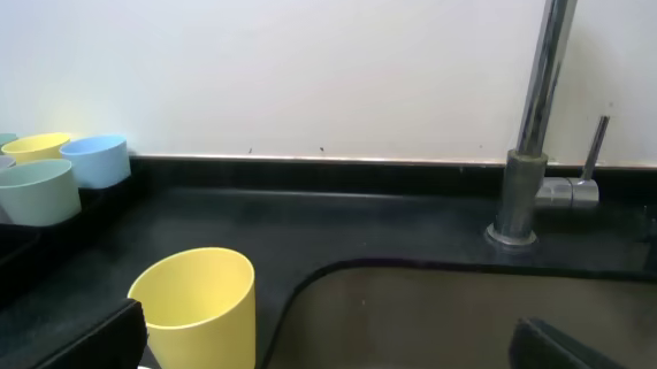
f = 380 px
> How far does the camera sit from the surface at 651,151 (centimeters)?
approx. 45.5 centimeters
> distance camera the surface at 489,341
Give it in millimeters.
approx. 364 millimeters
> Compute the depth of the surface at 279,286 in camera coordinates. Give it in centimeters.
approx. 34.3 centimeters
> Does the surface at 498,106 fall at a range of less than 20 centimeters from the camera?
no
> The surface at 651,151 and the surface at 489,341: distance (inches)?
approx. 12.5 inches
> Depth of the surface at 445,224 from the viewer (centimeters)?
approx. 42.4 centimeters
